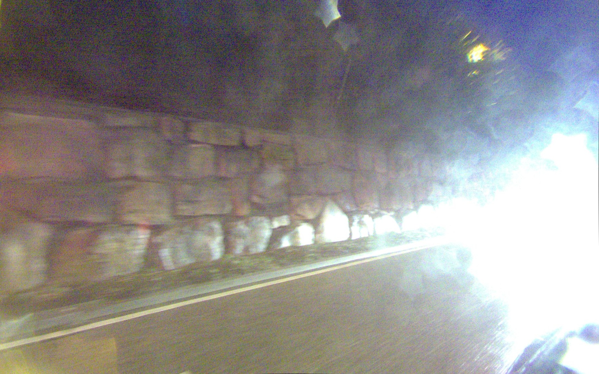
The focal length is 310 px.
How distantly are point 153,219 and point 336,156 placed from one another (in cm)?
464

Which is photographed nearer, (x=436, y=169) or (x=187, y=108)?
(x=187, y=108)

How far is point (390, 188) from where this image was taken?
9352 mm

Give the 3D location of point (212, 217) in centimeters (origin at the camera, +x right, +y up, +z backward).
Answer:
(-153, -61, -574)

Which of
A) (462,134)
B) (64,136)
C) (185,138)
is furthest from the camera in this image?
(462,134)

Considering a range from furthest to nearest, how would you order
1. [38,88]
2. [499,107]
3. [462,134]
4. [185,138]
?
[499,107] → [462,134] → [38,88] → [185,138]

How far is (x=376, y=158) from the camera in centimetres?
913

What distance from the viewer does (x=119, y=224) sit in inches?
186

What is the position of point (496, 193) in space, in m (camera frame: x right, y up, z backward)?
(9.43, -0.43, -14.52)

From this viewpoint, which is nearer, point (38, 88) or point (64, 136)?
point (64, 136)

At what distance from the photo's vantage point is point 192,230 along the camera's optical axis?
5.30m

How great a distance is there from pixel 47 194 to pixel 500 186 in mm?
16935

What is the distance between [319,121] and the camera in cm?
1406

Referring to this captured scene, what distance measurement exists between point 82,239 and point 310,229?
4332 mm

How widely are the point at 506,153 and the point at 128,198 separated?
1120 inches

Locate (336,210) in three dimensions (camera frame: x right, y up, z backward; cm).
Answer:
(102, -65, -768)

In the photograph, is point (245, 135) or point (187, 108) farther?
point (187, 108)

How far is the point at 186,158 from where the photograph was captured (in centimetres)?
544

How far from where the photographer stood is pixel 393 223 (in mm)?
9216

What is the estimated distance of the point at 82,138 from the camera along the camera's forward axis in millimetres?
4520

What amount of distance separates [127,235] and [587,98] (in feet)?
185

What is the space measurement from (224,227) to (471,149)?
21497 mm

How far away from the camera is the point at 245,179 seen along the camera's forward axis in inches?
243
